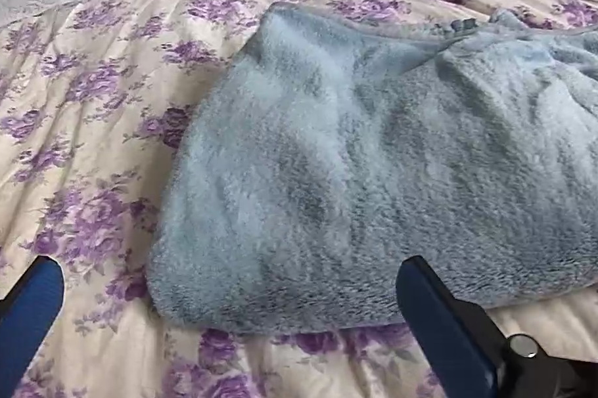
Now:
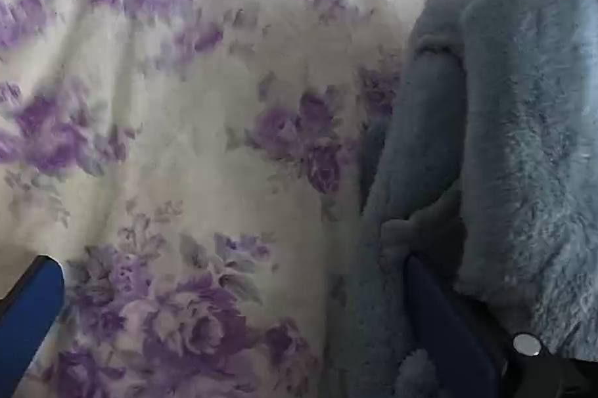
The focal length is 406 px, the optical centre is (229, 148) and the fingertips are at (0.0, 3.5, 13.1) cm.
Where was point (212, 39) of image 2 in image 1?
[121, 100]
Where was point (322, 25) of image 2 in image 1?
[186, 76]
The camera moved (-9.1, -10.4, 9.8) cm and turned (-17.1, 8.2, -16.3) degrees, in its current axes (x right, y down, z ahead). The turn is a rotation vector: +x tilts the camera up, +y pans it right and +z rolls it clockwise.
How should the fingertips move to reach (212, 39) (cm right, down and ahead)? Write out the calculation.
In image 1: (121, 100)
Lens distortion: small
Without the rotation = (121, 100) rotated by (17.1, -8.2, 16.3) degrees = (82, -79)
Parallax in x = 82 - 212 = -130 px
Pixels from centre = 82 - 229 = -147 px
Depth = (focal length * move right - pixels from centre * move ahead) / parallax = (406 * (-9.1) - (-147) * 9.8) / (-130) = (-3694.6 - (-1440.6)) / (-130) = -2254 / (-130) = 17.3 cm
Right of the camera: about -0.7 cm
Down from the camera: about -4.8 cm
Offset = (right, down, depth) - fingertips = (-0.7, -4.8, 17.3) - (0.0, 3.5, 13.1) = (-0.7, -8.3, 4.2) cm
Would closing now pinch that exact spot? no
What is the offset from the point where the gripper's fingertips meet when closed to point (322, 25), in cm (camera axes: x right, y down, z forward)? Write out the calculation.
In image 1: (186, 76)
Lens distortion: small
Without the rotation = (186, 76) rotated by (17.1, -8.2, 16.3) degrees = (162, -82)
Parallax in x = 162 - 322 = -160 px
Pixels from centre = 162 - 229 = -67 px
Depth = (focal length * move right - pixels from centre * move ahead) / parallax = (406 * (-9.1) - (-67) * 9.8) / (-160) = (-3694.6 - (-656.6)) / (-160) = -3038 / (-160) = 19.0 cm
Right of the camera: about 4.6 cm
Down from the camera: about -6.0 cm
Offset = (right, down, depth) - fingertips = (4.6, -6.0, 19.0) - (0.0, 3.5, 13.1) = (4.6, -9.5, 5.9) cm
Would closing now pinch that exact spot? no
